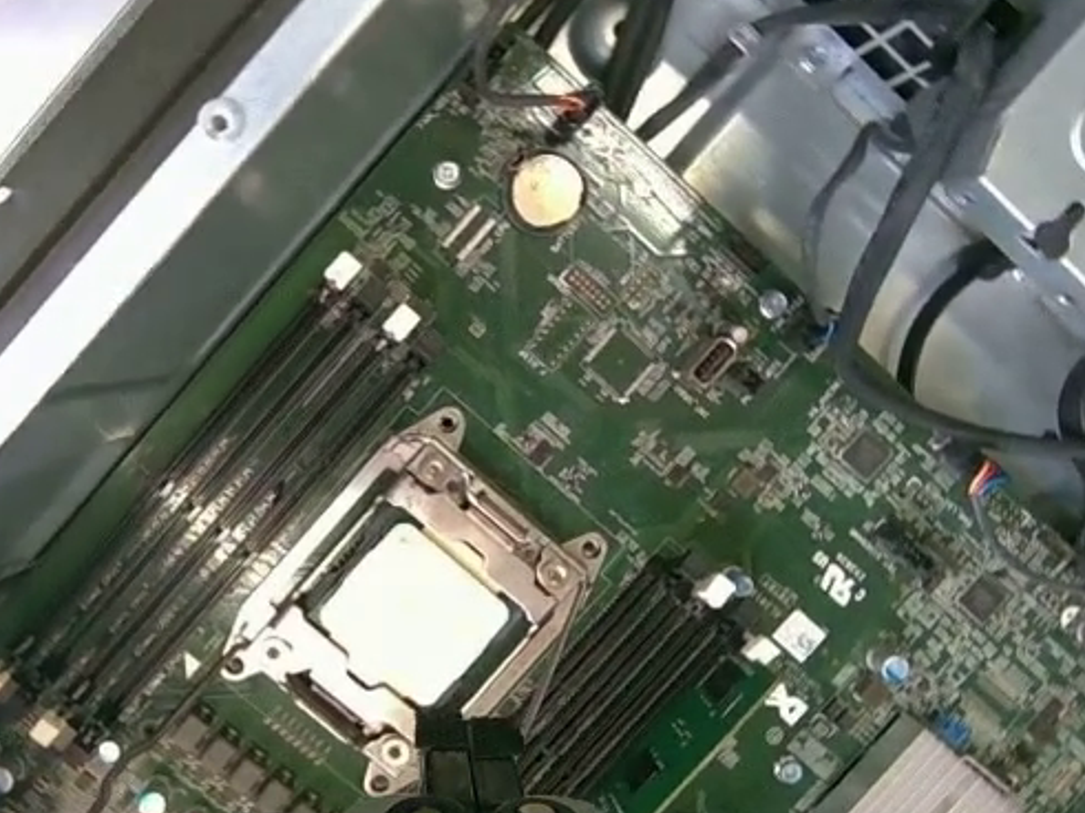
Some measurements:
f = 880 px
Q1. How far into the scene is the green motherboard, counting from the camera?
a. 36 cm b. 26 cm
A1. b. 26 cm

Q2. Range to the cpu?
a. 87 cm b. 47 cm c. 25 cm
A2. c. 25 cm

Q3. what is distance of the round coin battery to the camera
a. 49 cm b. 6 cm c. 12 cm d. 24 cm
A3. d. 24 cm

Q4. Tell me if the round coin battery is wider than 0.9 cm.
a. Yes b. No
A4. a. Yes

